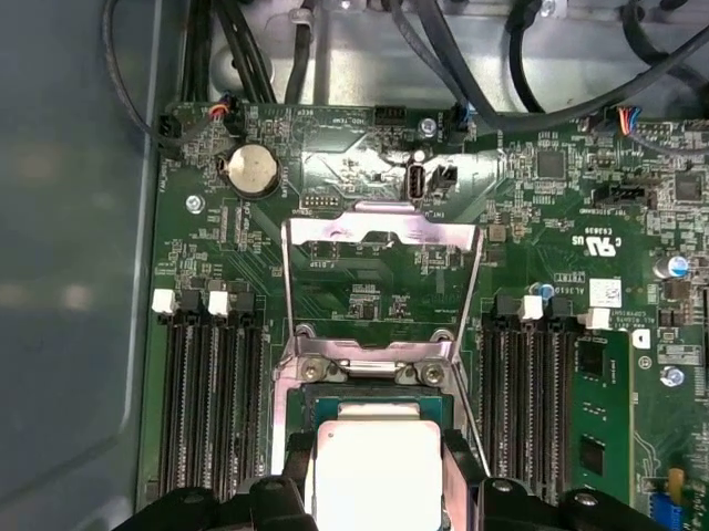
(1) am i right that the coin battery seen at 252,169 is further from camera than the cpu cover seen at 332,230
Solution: yes
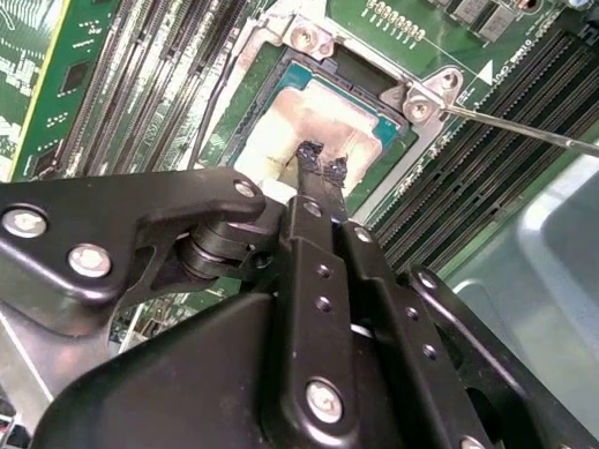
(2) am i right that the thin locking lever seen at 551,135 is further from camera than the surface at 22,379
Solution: yes
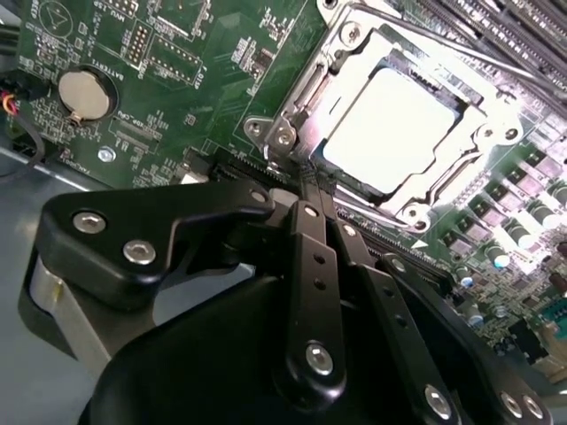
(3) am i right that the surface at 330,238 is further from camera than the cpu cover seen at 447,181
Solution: no
